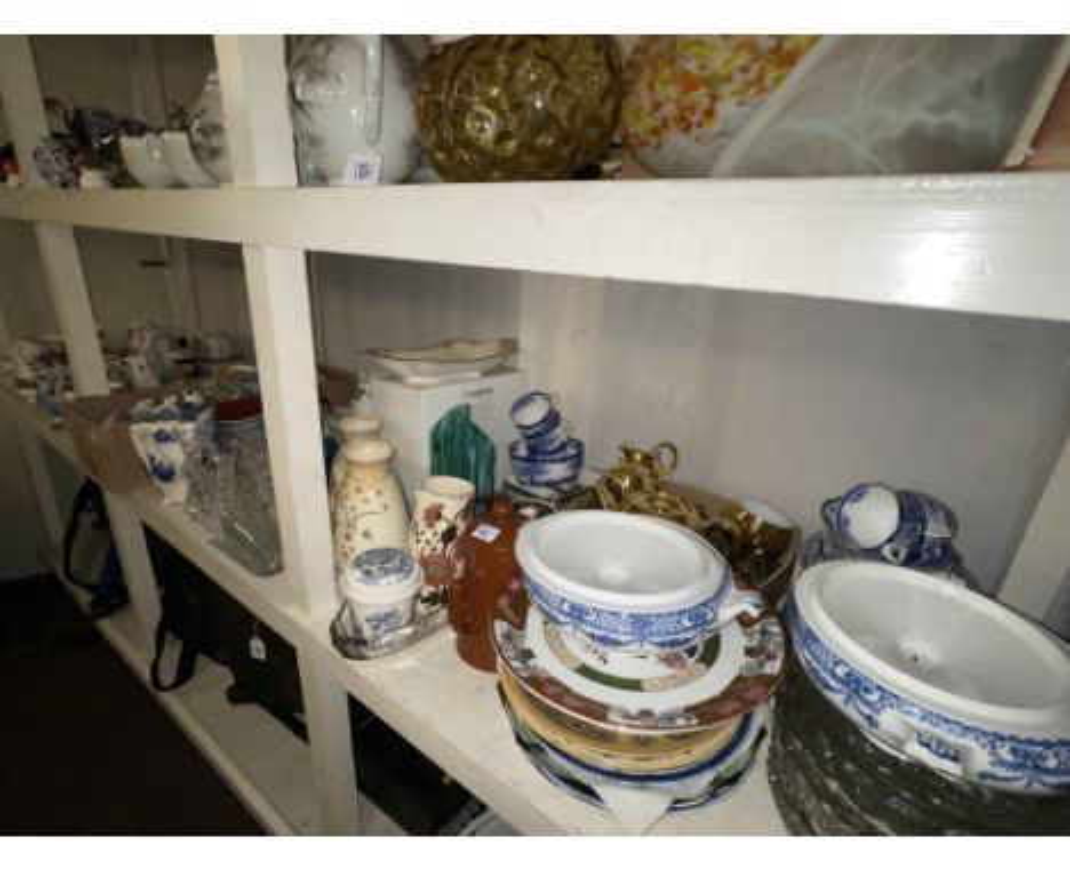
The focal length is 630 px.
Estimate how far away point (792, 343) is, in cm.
79.1
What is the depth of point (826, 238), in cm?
33.3
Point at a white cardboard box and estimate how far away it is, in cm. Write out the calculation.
Location: (437, 403)
Opposite edges: (382, 426), (529, 389)
Size in pixels = √((529 − 382)² + (426 − 389)²) = 152 px
True size ≈ 23.3 cm
Depth = focal length × true size / size in pixels = 630 × 23.3 / 152 = 96.6 cm
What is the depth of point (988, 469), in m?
0.674
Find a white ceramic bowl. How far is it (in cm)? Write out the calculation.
Location: (629, 579)
Opposite edges: (517, 554), (760, 611)
Size in pixels = √((760 − 517)² + (611 − 554)²) = 250 px
True size ≈ 22.5 cm
Depth = focal length × true size / size in pixels = 630 × 22.5 / 250 = 56.7 cm
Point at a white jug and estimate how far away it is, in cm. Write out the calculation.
Location: (353, 106)
Opposite edges: (328, 37), (380, 181)
Size in pixels = √((380 − 328)² + (181 − 37)²) = 153 px
True size ≈ 14.5 cm
Depth = focal length × true size / size in pixels = 630 × 14.5 / 153 = 59.7 cm
